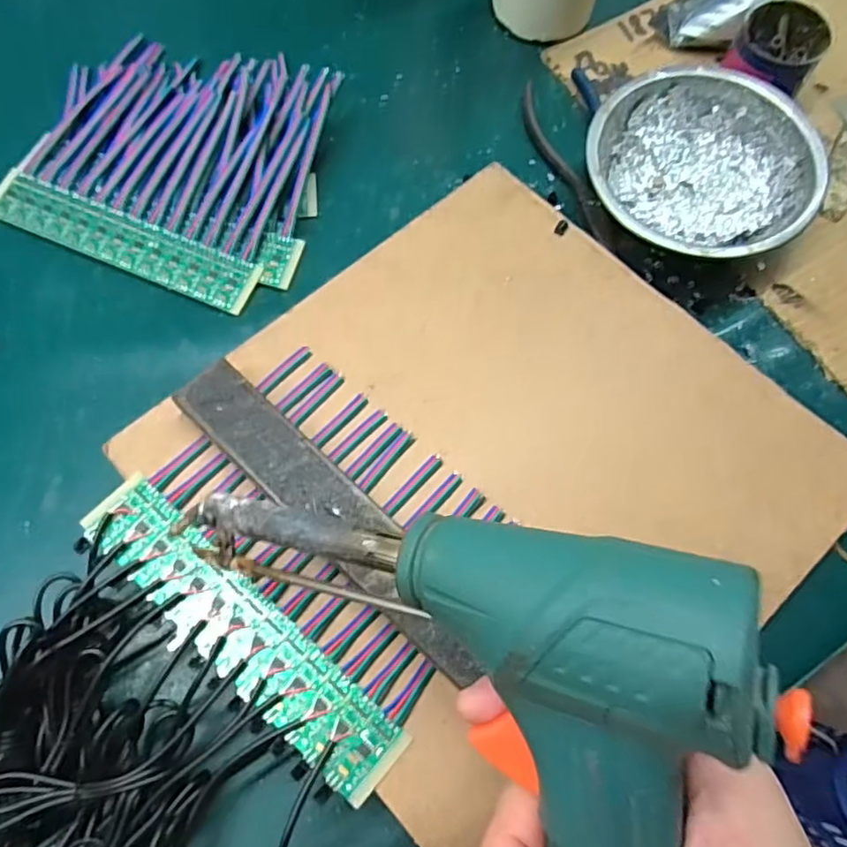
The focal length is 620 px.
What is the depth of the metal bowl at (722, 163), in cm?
35.5
